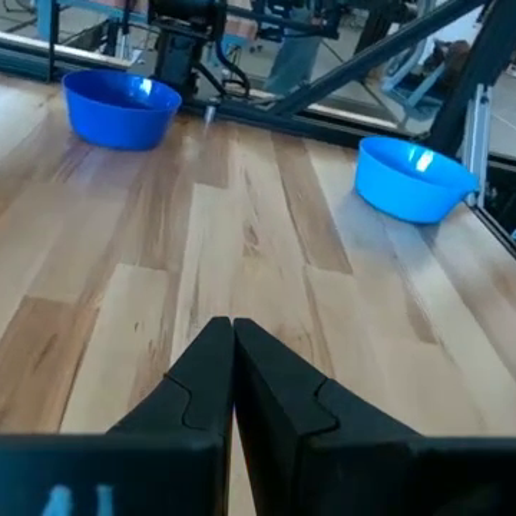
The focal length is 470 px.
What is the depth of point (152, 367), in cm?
24.4
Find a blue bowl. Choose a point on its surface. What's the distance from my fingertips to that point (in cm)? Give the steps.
Where the fingertips would meet: at (238, 343), depth: about 11.0 cm
Blue bowl: at (123, 128), depth: about 44.1 cm
Ahead = object depth - fingertip depth = 44.1 - 11.0 = 33.1 cm
Right of the fingertips: about -7.8 cm
Down from the fingertips: about -14.6 cm
Straight-line distance = sqrt(ahead^2 + right^2 + down^2) = sqrt(33.1^2 + (-7.8)^2 + (-14.6)^2) = 37.0 cm
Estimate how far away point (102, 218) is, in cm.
35.2
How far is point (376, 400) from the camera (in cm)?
25.8
